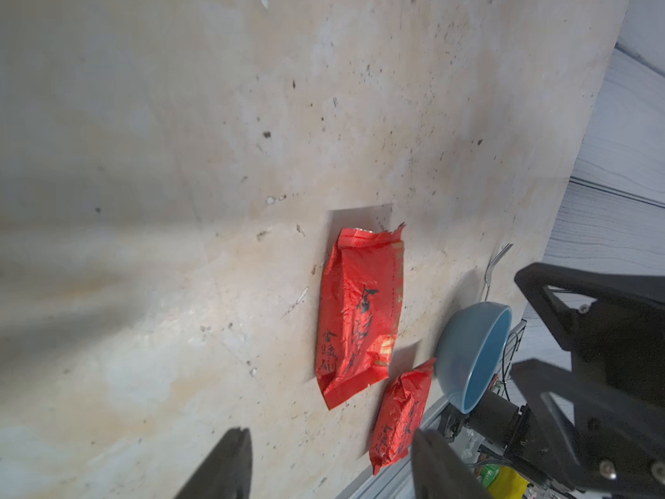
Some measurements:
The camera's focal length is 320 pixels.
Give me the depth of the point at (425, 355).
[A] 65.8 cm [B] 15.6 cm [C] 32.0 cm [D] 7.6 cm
C

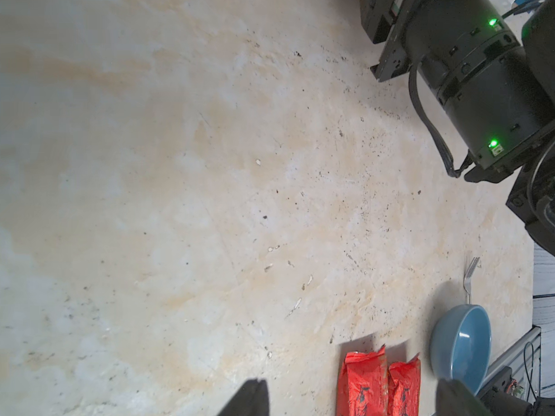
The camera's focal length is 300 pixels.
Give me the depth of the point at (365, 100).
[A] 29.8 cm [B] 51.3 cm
A

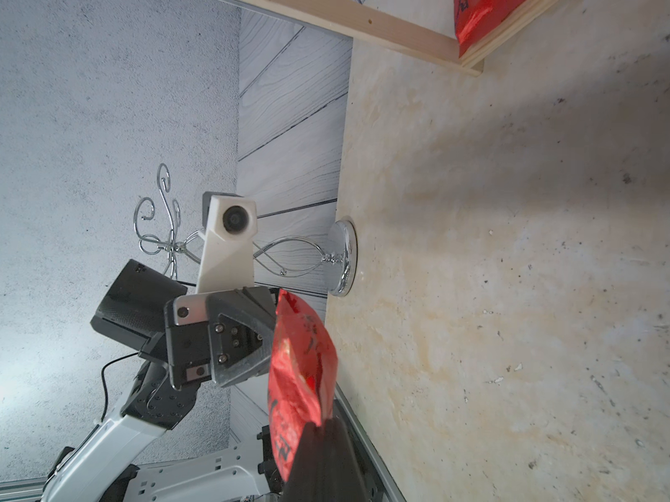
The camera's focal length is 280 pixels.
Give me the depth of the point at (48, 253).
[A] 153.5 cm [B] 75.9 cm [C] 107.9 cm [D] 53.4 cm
D

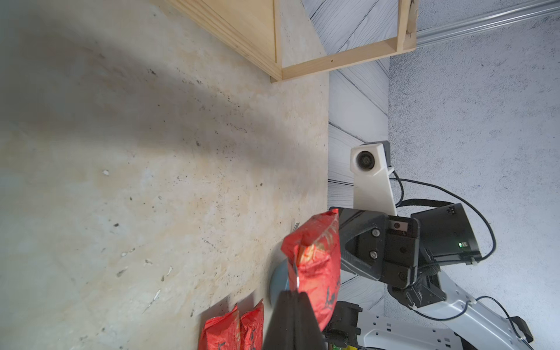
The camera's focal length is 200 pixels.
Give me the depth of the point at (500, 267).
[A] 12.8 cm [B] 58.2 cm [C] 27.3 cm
B

